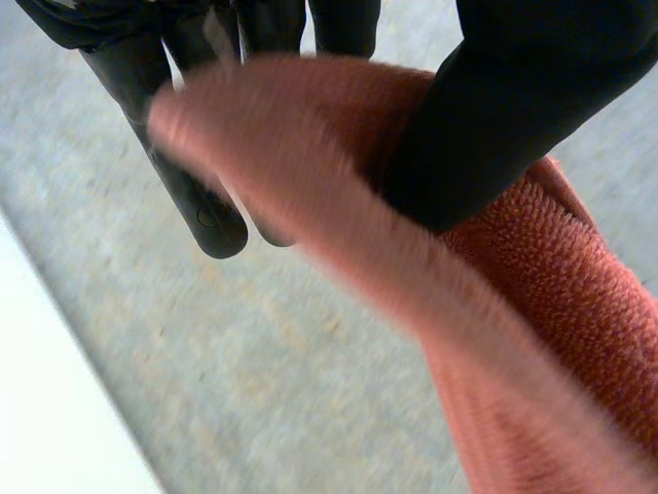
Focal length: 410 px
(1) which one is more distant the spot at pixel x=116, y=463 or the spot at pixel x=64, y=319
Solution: The spot at pixel x=64, y=319 is farther.
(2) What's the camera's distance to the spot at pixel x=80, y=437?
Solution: It's about 48.7 centimetres away.
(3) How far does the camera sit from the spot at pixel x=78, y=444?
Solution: Roughly 47.9 centimetres from the viewpoint.
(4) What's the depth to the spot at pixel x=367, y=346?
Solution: I'd say 58.1 centimetres.
